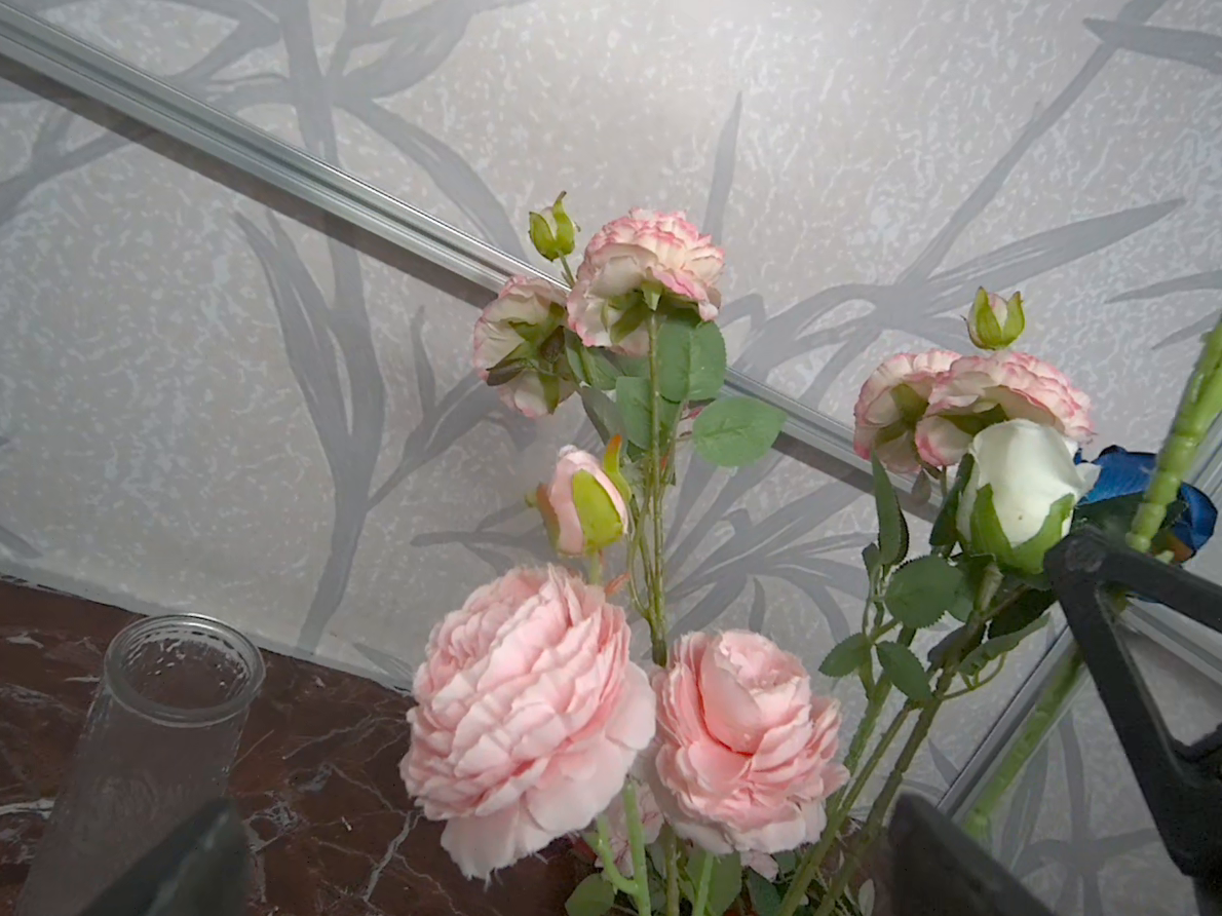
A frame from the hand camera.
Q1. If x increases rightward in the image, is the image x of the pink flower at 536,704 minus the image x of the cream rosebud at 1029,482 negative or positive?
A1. negative

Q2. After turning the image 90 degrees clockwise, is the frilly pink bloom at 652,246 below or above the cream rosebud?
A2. above

